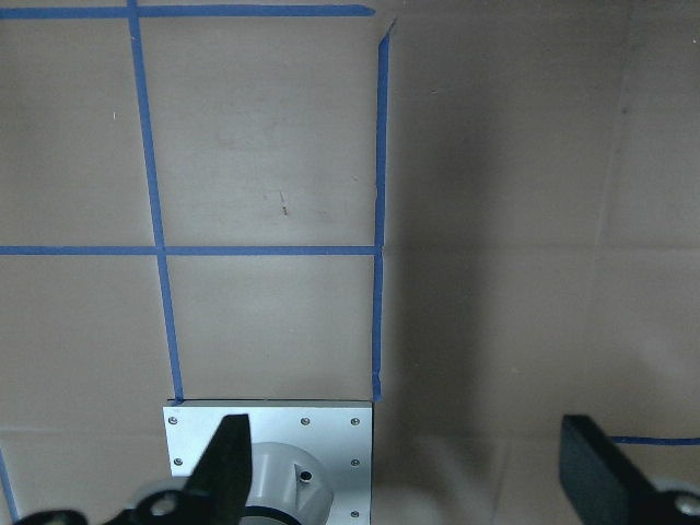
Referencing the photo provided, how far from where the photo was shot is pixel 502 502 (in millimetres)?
672

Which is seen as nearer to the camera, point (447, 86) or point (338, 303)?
point (447, 86)

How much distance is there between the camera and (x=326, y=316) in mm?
588

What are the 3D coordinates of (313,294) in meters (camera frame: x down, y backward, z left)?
(0.038, -0.579, 0.052)

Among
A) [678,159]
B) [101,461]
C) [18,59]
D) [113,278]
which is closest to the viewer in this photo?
[18,59]

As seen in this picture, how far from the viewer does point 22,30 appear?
1.595 feet

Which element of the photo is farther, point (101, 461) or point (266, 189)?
point (101, 461)

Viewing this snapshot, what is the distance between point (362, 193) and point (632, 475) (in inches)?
17.60

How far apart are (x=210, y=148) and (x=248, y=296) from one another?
0.551 feet

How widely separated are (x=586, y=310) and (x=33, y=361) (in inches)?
25.67

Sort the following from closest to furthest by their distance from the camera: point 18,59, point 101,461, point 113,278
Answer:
point 18,59
point 113,278
point 101,461

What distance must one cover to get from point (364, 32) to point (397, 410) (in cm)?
42.8

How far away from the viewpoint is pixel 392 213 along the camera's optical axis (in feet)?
1.800

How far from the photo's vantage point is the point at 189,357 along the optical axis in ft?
1.984

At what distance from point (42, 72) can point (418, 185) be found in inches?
15.35

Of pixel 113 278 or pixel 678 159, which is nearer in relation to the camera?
pixel 678 159

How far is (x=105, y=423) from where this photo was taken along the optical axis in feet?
2.083

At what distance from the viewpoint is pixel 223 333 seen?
1.951 feet

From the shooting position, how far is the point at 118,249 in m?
0.561

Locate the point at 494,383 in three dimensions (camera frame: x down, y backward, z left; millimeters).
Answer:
(148, -616, -163)

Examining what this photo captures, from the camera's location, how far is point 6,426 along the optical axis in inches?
25.06

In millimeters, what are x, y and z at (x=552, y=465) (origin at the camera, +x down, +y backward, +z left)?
(262, -654, -248)

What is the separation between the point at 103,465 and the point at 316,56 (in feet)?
1.858
